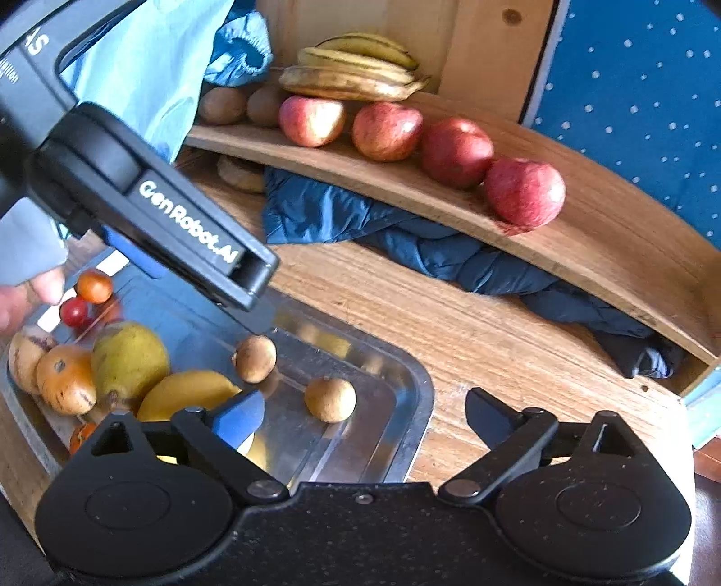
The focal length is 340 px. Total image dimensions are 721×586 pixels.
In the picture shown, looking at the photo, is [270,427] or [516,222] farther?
[516,222]

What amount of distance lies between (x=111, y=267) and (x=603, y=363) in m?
0.46

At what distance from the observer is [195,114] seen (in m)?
0.32

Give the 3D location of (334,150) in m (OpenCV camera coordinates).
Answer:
(-0.030, -0.157, 0.305)

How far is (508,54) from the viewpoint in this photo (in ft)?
0.76

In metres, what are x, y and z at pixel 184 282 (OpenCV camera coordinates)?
(-0.148, -0.023, 0.247)

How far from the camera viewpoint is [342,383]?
0.623ft

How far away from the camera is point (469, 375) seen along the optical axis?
0.760 feet

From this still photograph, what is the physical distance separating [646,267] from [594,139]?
0.14 meters

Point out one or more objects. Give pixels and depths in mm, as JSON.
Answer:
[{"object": "pear", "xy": [128, 358], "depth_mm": 142}, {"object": "steel tray", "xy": [405, 383], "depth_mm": 210}, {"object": "lemon", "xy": [184, 392], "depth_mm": 138}]

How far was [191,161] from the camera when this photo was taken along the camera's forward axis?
379 millimetres

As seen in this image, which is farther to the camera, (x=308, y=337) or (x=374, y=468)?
(x=308, y=337)

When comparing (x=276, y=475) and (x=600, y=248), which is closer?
(x=276, y=475)

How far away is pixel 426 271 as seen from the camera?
298 millimetres

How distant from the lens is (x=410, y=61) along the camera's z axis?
0.890ft

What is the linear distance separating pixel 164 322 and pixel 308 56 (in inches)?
11.20

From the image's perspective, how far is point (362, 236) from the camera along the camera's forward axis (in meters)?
0.31

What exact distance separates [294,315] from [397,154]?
6.89 inches
